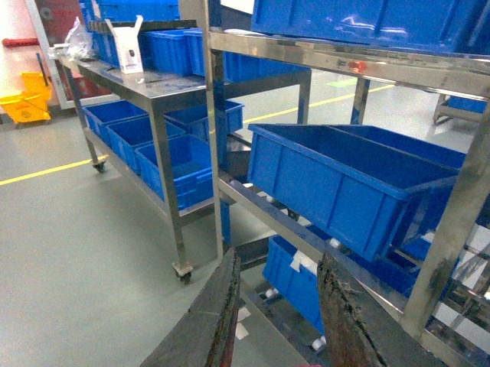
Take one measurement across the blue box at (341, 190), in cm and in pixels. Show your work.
Actual size ≈ 44.6 cm
Opposite edges: (250, 158), (414, 216)
Size in the image = √((414 - 250)² + (216 - 158)²) = 174 px
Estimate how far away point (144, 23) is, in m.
1.49
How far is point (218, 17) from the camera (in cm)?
76.5
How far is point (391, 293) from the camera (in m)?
0.57
